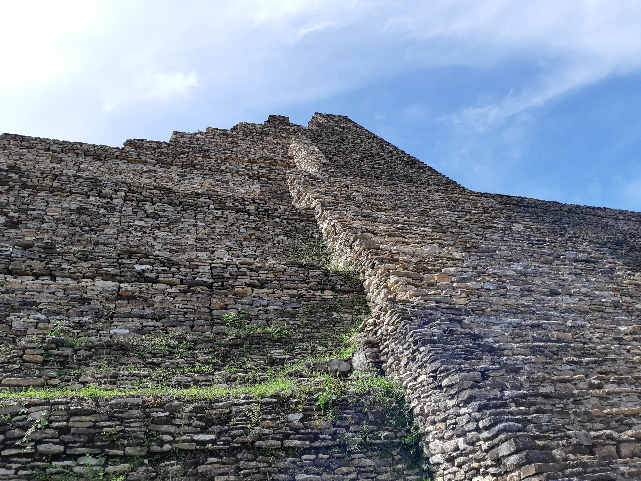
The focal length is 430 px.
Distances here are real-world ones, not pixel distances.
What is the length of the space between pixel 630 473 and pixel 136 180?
1007 centimetres

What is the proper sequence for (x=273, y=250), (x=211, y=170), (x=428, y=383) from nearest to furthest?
(x=428, y=383) < (x=273, y=250) < (x=211, y=170)

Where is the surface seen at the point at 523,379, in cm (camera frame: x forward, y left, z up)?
(397, -188, -128)

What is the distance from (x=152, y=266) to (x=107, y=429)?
11.3 feet

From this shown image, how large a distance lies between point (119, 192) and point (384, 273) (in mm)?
5732

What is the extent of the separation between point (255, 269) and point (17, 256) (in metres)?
3.44

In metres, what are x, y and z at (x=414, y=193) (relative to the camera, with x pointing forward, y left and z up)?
(9.94, -2.16, 1.08)

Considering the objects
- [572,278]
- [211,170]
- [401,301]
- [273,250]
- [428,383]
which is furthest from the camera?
[211,170]

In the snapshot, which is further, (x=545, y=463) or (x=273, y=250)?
(x=273, y=250)

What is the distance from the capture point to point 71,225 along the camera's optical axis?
23.9 ft

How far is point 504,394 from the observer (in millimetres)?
3707

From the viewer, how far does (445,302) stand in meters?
5.08

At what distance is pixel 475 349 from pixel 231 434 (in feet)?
8.10

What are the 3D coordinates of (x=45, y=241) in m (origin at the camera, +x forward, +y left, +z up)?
(6.72, 4.29, -0.01)

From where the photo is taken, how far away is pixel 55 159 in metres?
10.1

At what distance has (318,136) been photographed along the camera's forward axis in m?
15.3

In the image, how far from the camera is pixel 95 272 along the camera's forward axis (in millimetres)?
6215

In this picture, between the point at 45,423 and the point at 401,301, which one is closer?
the point at 45,423

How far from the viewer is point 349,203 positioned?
28.2 ft

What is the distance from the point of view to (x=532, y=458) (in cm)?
301

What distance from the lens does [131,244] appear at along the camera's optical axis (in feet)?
23.4

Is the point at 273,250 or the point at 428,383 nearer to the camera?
the point at 428,383

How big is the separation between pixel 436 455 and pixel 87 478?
108 inches
